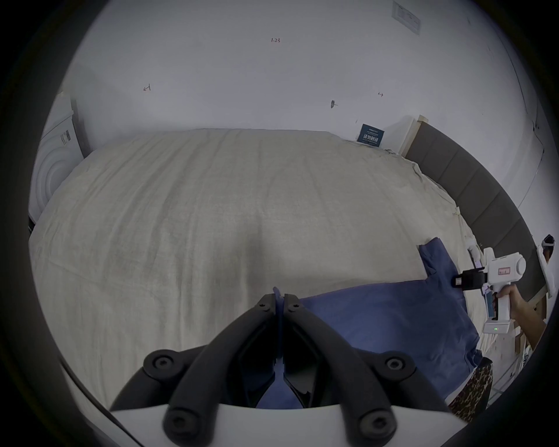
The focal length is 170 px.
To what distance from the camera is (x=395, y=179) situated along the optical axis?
1.802 ft

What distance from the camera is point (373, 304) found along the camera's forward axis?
0.693 feet

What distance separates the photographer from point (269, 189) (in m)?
0.38

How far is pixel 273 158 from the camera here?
1.587ft

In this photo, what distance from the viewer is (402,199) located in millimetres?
456

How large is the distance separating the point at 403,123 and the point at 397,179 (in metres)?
0.59

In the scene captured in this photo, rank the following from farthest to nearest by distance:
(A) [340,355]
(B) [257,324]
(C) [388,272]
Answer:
(C) [388,272], (B) [257,324], (A) [340,355]

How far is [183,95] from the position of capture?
54.8cm

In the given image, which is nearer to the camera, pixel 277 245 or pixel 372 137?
pixel 277 245

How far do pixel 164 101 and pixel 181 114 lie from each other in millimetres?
125

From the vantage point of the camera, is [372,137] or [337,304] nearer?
[337,304]

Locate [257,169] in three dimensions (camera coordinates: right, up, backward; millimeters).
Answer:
(-60, 149, -429)

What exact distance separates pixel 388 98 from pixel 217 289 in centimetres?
115.6

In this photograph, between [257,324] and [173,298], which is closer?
[257,324]

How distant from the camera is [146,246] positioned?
230 millimetres

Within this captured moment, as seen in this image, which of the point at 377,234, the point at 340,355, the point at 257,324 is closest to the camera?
the point at 340,355

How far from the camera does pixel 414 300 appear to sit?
21.8 centimetres

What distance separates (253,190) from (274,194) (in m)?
0.05

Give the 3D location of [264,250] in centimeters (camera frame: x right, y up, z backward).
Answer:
(-2.6, -4.4, -27.0)

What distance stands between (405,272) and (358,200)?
0.22m

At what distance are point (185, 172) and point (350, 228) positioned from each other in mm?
433

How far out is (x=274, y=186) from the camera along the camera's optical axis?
386mm

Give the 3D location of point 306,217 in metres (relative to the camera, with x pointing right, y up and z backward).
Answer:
(0.054, 0.013, -0.333)
